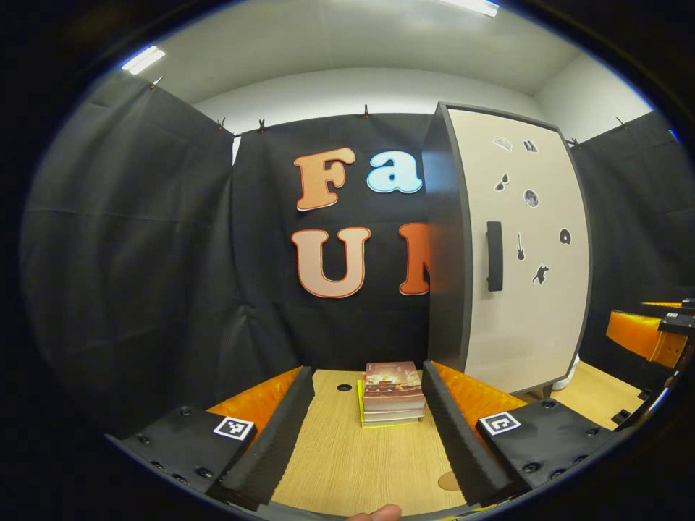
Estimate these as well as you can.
Figure out whether the surface at column 397, row 136 or the cabinet at pixel column 517, row 254 is nearer the camera.
the cabinet at pixel column 517, row 254

Pick the farther one: the surface at column 426, row 382 or the surface at column 343, row 294.
the surface at column 343, row 294

which one closer to camera, the surface at column 228, row 186 or the surface at column 313, row 432?
the surface at column 313, row 432

I'd like the distance from the camera to the surface at column 507, row 182. Report lengths in metres. No need to be exact.
approximately 0.39 meters

Taking depth into account, what's the distance between the cabinet at pixel column 517, row 254 and the surface at column 426, row 382, in metres? No need to be exact.
approximately 0.41 meters

What's the distance to the surface at column 265, row 179 from the camera position, in metres? No need to be exact.
approximately 0.99 meters

